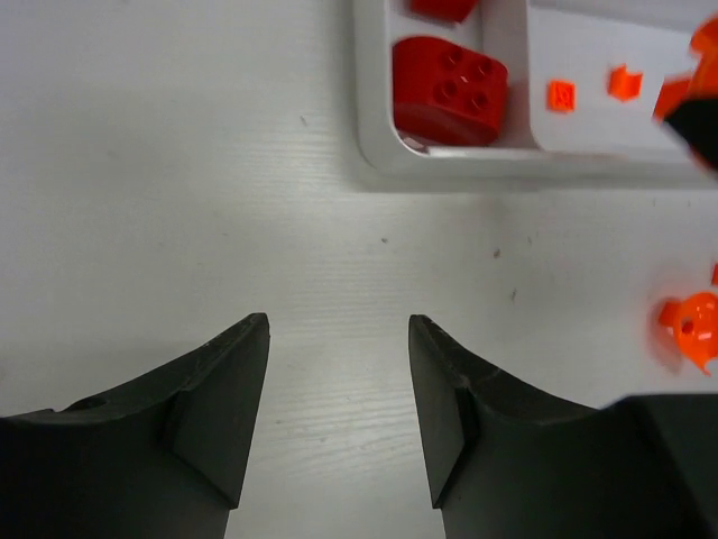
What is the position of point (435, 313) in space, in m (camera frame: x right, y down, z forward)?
(0.041, 0.021, 0.244)

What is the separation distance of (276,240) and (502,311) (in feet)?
0.45

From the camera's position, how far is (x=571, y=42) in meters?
0.26

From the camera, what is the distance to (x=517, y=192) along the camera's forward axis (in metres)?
0.26

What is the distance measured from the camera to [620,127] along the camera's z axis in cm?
27.9

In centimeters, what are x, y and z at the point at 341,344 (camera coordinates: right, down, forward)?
(-1.0, 3.5, 22.8)

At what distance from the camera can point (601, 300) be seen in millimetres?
281

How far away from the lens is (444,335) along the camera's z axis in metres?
0.12

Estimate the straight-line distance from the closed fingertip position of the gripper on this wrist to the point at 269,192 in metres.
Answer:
0.10

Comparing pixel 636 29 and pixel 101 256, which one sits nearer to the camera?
pixel 101 256

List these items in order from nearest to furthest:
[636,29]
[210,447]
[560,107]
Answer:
[210,447]
[560,107]
[636,29]

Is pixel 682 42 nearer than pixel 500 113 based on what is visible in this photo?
No

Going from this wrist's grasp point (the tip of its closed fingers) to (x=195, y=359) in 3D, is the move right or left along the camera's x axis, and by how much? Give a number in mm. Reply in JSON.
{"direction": "left", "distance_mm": 32}

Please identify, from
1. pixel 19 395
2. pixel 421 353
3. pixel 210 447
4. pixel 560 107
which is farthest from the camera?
pixel 560 107

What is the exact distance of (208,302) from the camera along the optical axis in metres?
0.21

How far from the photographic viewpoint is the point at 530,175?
26.0 cm

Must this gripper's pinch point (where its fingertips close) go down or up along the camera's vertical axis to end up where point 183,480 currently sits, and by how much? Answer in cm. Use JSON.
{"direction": "down", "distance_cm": 2.0}

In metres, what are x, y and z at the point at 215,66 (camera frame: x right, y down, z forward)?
(-0.069, -0.099, 0.206)

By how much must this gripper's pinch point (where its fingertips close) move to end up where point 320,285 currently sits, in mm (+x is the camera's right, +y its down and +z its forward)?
(-15, -11, 74)

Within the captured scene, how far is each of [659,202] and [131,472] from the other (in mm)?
340

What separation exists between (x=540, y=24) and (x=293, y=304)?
218mm

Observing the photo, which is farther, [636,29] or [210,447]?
[636,29]

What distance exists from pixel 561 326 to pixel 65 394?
0.27 meters

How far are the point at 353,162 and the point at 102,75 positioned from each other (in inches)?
4.72

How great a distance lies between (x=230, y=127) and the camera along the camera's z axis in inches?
8.22

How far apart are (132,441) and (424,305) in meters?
0.19

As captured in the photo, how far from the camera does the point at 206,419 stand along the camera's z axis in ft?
0.30
